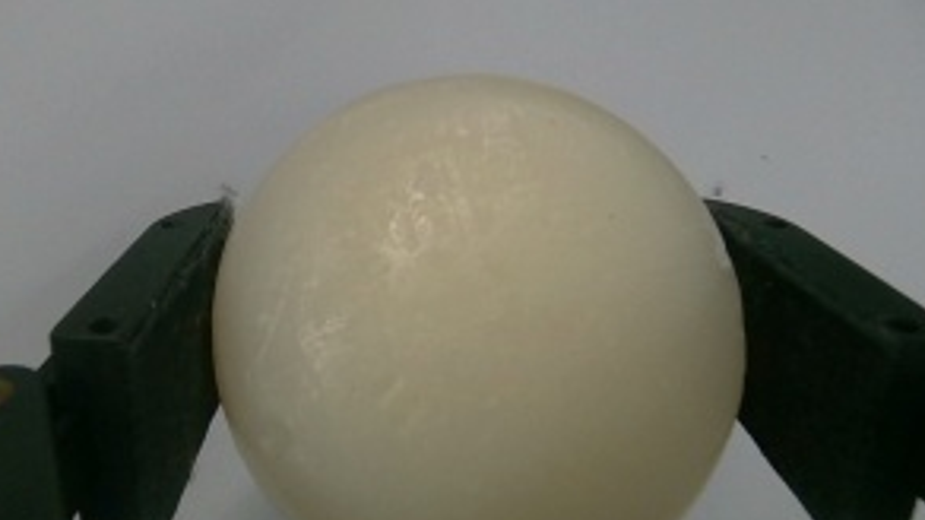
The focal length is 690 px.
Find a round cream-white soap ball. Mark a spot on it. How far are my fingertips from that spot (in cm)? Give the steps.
Where the fingertips would meet: at (448, 252), depth ≈ 11.4 cm
Round cream-white soap ball: at (479, 328), depth ≈ 7.2 cm
Forward = object depth - fingertip depth = 7.2 - 11.4 = -4.2 cm
Right of the fingertips ≈ 0.0 cm
Down from the fingertips ≈ 0.5 cm
Distance = sqrt(forward^2 + right^2 + down^2) = sqrt((-4.2)^2 + 0.0^2 + 0.5^2) = 4.2 cm
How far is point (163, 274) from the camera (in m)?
0.078
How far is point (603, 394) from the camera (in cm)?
7.1
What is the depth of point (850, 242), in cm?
18.5
